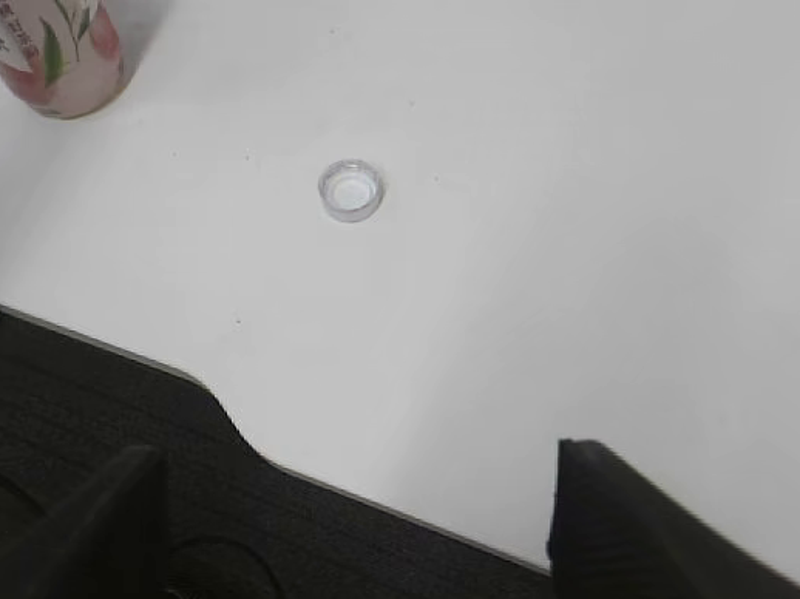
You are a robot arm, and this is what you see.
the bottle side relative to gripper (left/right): Left
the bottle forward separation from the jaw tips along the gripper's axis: 295 mm
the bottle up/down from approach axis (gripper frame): Up: 49 mm
